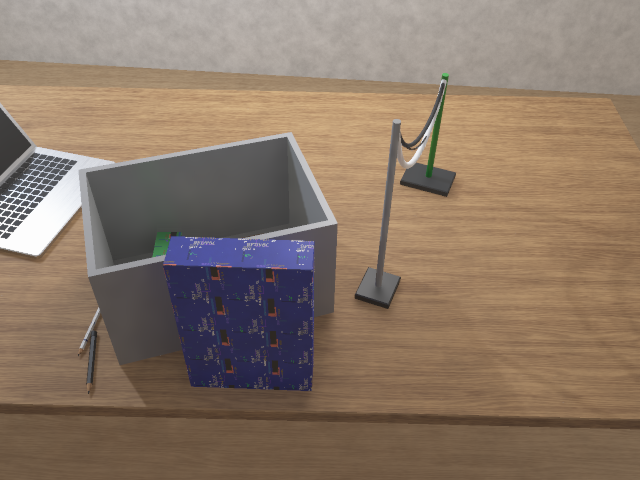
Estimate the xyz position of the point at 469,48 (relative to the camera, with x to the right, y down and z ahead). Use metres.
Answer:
(0.762, -0.977, 3.266)

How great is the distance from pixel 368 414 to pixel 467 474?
101.0cm

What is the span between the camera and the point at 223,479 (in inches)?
72.86

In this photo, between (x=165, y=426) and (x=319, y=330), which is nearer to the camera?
(x=319, y=330)

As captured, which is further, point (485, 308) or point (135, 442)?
point (135, 442)

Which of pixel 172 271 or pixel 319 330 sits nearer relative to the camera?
pixel 172 271

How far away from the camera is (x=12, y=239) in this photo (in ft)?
4.162

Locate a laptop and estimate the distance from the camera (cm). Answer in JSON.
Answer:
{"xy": [36, 190], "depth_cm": 137.5}

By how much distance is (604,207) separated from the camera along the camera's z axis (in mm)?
1377

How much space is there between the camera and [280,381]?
1.026 m

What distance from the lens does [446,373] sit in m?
1.071

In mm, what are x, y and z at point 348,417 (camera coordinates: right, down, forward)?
(46, 284, 1025)

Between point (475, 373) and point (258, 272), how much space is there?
1.465 ft

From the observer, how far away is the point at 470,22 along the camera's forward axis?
10.402 feet

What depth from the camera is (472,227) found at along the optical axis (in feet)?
4.355

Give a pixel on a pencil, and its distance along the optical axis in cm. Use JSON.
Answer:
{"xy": [91, 360], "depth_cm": 106.9}

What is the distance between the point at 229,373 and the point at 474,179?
737mm

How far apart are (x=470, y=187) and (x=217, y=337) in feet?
2.377

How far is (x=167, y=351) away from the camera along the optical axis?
1089mm
